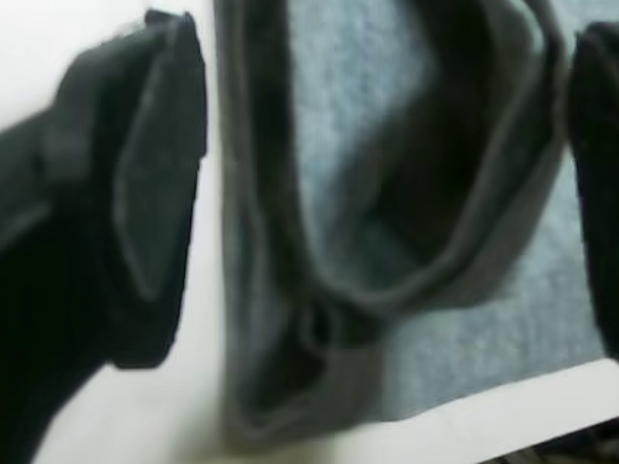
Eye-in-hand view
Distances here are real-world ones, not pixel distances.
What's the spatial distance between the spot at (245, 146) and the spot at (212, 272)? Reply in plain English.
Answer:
The real-world distance between the spot at (245, 146) and the spot at (212, 272) is approximately 0.027 m.
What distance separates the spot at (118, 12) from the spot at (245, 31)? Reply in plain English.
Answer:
Going straight from the spot at (118, 12) to the spot at (245, 31) covers 0.023 m.
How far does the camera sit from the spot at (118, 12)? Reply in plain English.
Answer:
The distance from the camera to the spot at (118, 12) is 0.144 m.
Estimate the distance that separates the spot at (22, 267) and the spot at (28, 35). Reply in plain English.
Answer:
In the real scene, the spot at (22, 267) and the spot at (28, 35) are separated by 0.078 m, point to point.
